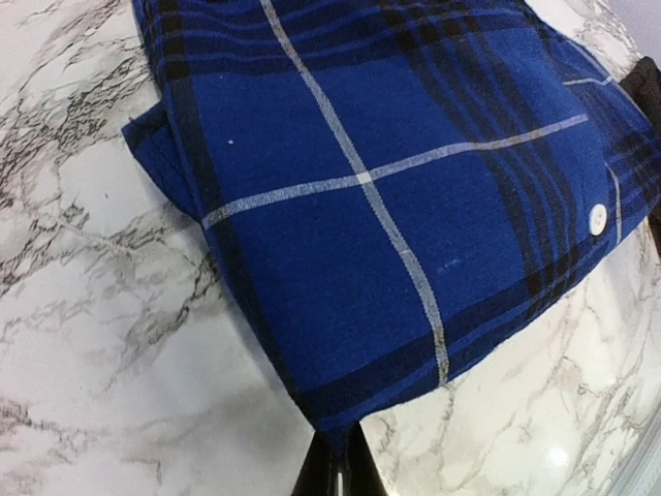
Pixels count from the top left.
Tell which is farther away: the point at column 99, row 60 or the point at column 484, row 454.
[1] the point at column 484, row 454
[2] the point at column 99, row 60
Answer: [1] the point at column 484, row 454
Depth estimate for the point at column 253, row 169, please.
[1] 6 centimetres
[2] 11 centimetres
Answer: [2] 11 centimetres
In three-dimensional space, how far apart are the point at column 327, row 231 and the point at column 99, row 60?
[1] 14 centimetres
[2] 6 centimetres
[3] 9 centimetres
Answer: [1] 14 centimetres
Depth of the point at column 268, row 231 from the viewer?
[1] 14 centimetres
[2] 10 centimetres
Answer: [2] 10 centimetres
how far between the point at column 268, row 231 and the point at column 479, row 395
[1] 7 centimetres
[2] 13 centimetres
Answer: [2] 13 centimetres
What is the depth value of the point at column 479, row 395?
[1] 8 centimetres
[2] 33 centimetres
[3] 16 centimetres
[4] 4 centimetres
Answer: [3] 16 centimetres
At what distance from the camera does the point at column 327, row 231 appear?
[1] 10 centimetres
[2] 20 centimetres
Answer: [1] 10 centimetres
